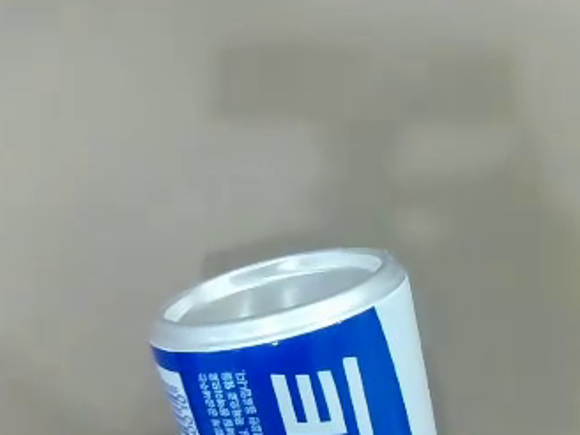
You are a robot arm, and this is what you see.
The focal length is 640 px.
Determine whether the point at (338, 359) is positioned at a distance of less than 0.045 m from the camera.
No.

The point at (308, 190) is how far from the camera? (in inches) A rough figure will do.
7 in.

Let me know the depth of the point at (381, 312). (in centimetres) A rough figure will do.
11 cm.

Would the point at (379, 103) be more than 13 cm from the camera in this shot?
Yes.

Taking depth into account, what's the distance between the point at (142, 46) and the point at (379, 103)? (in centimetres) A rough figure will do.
7 cm.

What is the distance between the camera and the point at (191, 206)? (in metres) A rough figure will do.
0.18 m.

